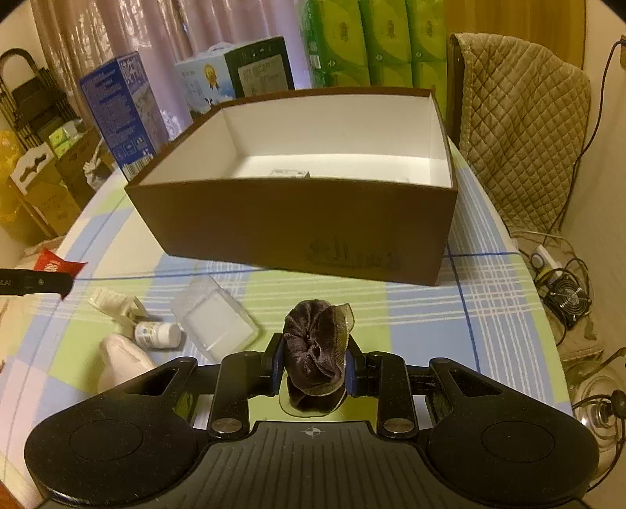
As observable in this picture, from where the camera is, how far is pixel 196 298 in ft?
1.02

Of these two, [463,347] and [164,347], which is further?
[164,347]

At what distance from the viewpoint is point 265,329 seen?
0.27 meters

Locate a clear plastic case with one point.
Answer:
(215,323)

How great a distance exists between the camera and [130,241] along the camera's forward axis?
1.340 feet

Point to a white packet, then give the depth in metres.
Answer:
(114, 304), 0.272 metres

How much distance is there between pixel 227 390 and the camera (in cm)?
7.2

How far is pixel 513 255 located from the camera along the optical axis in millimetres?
274

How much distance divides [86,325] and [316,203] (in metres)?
0.35

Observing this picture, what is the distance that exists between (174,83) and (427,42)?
137.0 cm

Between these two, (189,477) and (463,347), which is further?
(463,347)

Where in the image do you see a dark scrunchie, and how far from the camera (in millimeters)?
(315, 347), 120 millimeters

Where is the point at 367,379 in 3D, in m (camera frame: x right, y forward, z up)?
(0.019, 0.093, -0.037)

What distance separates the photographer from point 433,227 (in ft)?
0.70

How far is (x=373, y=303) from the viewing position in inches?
10.73

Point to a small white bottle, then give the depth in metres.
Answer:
[159, 333], 0.260 metres

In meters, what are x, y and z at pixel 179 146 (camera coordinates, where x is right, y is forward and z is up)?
(-0.185, 0.352, 0.172)

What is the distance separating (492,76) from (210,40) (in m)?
1.27

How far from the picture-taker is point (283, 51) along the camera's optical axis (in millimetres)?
415

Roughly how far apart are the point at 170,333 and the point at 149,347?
0.154ft

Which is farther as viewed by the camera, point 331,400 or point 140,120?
point 140,120

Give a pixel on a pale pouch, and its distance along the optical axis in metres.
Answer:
(121, 362), 0.186 metres

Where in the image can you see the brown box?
[297, 227]
